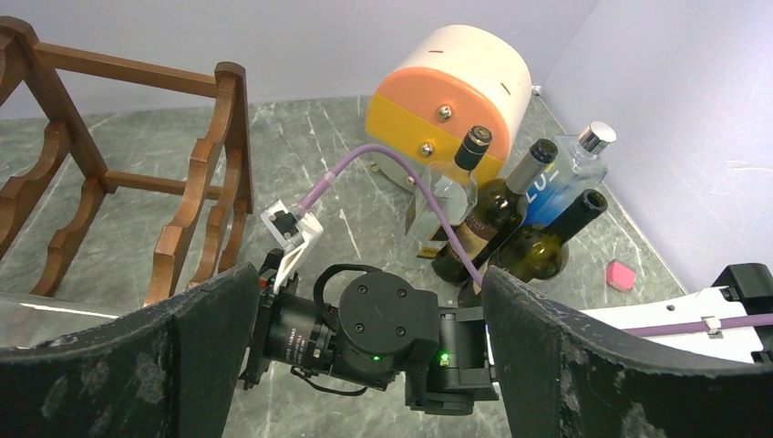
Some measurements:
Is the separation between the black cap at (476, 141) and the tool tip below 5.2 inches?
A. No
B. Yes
A
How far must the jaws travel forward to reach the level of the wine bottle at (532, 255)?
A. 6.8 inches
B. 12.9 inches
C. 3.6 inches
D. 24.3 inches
A
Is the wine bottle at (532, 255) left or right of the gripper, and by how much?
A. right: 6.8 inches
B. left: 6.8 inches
A
